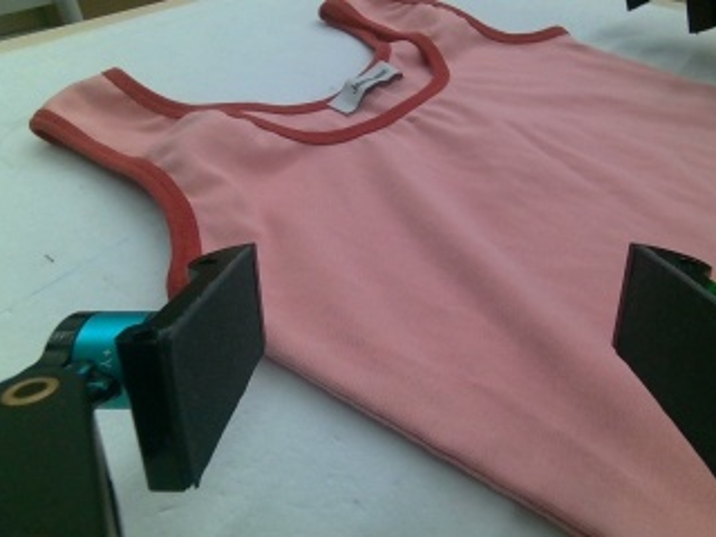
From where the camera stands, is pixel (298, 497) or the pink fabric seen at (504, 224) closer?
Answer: Pixel (298, 497).
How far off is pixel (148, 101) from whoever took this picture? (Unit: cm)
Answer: 24.9cm.
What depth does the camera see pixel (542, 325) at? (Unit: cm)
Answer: 15.7cm.
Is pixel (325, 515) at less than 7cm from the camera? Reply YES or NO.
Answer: NO.
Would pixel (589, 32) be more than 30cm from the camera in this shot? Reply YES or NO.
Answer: YES.
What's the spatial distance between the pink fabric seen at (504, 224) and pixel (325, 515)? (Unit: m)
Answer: 0.129m.
